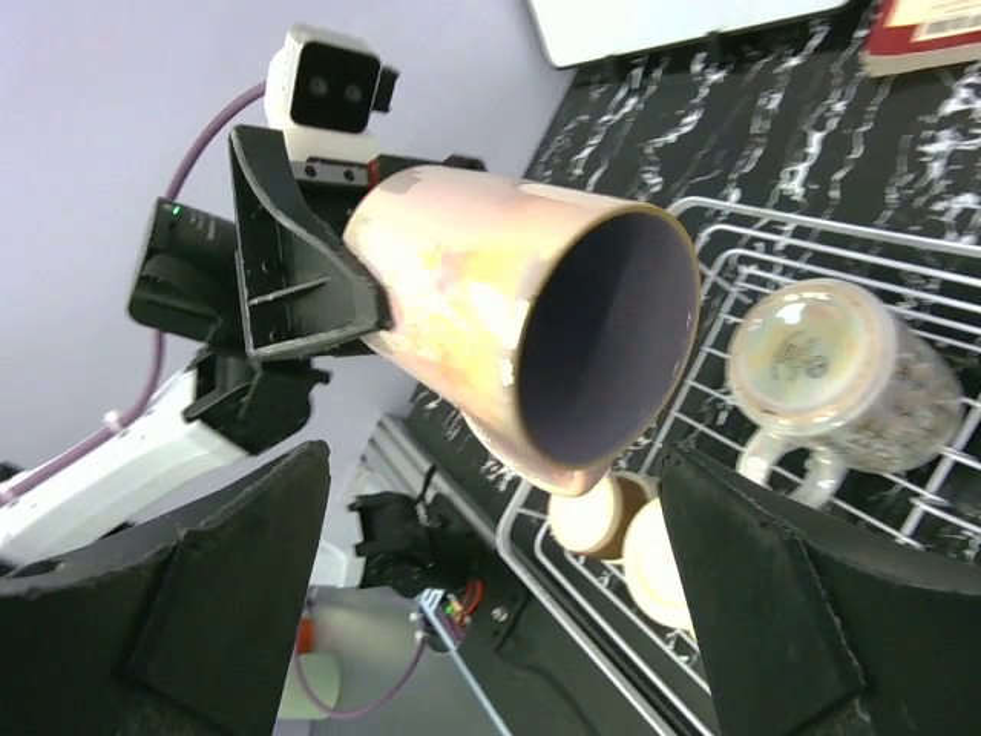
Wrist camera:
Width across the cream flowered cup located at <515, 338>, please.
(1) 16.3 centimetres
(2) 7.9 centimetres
2
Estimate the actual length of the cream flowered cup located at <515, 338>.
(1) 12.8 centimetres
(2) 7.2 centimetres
1
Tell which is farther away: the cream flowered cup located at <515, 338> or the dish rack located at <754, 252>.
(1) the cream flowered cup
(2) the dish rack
2
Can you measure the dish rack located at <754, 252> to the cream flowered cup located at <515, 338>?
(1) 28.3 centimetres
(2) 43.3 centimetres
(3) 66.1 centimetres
2
